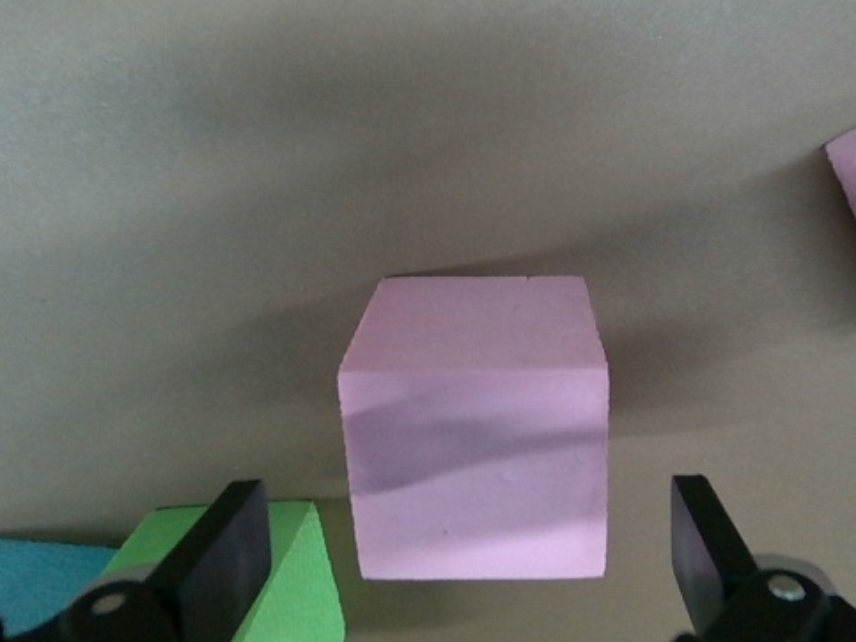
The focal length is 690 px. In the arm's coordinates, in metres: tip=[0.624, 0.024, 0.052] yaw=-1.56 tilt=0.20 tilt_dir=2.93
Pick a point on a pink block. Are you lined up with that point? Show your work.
Pink block: at (475, 421)
Spot straight below the gripper: (471, 486)
Error right in the picture ≈ 0.001 m
Error up in the picture ≈ 0.018 m
Picture right, in the arm's axes = (cos(yaw), sin(yaw)) = (cos(-1.56), sin(-1.56)) = (0.011, -1.000)
Picture up, in the arm's axes = (-sin(yaw), cos(yaw)) = (1.000, 0.011)
Move = error right * picture right + error up * picture up = 0.001 * (0.011, -1.000) + 0.018 * (1.000, 0.011) = (0.018, -0.001) m
New position = tip + move = (0.624, 0.024) + (0.018, -0.001) = (0.642, 0.023) m
Length of the move = sqrt(0.018^2 + (-0.001)^2) = 0.018 m
Lined up (within 0.02 m)? 0.018 < 0.02, so yes
